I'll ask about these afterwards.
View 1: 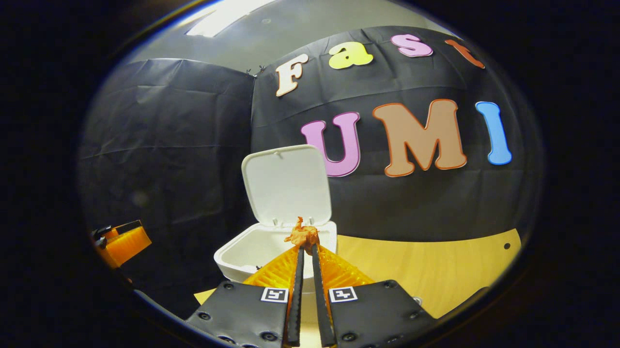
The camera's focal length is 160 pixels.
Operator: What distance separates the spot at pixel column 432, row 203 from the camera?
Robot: 484 mm
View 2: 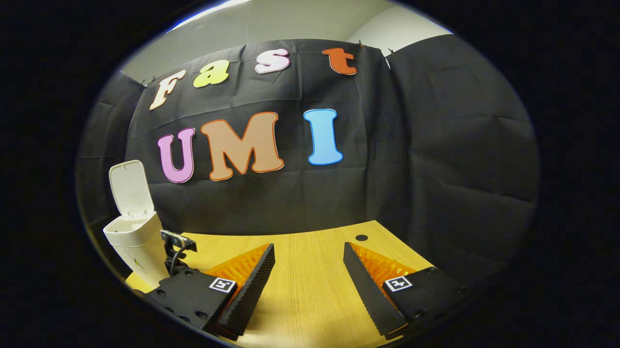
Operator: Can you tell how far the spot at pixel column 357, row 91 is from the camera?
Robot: 674 mm
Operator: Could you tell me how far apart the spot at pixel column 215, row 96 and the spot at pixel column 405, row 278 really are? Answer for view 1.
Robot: 1557 mm
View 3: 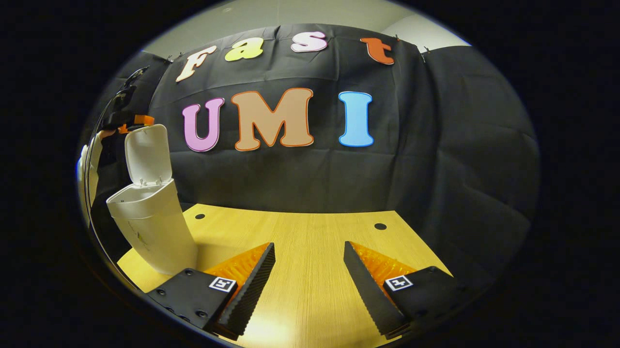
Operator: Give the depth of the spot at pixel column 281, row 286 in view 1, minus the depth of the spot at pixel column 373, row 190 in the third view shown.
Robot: -655 mm
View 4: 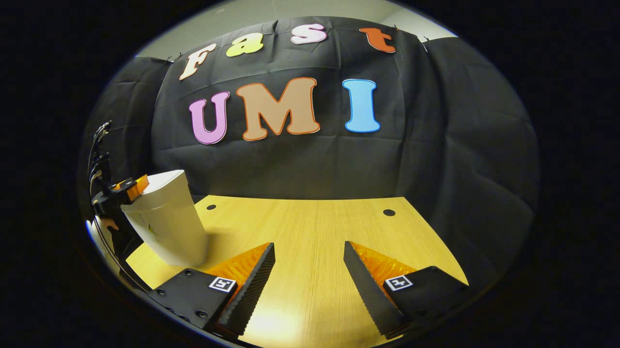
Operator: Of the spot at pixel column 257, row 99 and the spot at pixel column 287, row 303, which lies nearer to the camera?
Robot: the spot at pixel column 287, row 303
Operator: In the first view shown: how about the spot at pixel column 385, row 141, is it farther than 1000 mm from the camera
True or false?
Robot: false
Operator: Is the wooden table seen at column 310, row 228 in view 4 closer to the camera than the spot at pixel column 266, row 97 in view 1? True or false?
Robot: true
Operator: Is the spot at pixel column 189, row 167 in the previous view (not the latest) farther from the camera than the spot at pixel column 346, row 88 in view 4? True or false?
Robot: true
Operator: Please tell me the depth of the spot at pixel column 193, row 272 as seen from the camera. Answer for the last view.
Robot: 69 mm
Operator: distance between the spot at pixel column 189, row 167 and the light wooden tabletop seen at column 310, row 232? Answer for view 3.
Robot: 741 mm
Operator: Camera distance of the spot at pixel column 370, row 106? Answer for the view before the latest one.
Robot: 602 mm
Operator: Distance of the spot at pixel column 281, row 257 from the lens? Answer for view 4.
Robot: 416 mm
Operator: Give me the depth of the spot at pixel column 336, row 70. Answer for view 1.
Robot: 603 mm
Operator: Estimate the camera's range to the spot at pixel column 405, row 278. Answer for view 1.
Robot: 357 mm
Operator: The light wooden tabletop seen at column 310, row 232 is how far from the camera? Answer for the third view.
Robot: 599 mm
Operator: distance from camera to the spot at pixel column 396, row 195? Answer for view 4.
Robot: 754 mm
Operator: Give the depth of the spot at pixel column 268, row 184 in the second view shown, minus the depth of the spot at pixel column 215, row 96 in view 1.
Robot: -137 mm
